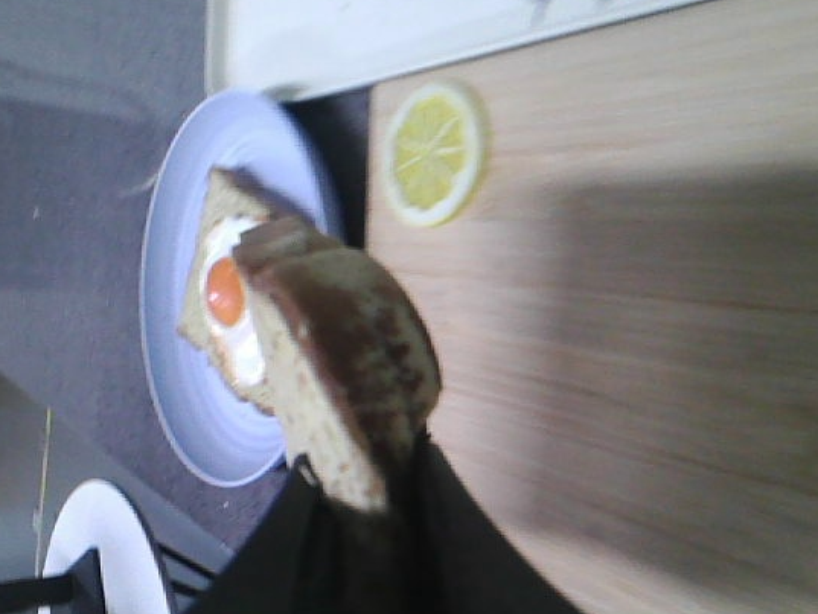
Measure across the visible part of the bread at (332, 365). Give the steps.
Real span: about 2.7 cm
Edges: (270, 382), (429, 339)
Span in the image = sqrt((429 - 270)^2 + (382 - 339)^2) = 165 px
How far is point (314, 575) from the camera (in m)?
0.08
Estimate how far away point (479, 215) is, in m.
0.28
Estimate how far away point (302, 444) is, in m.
0.11
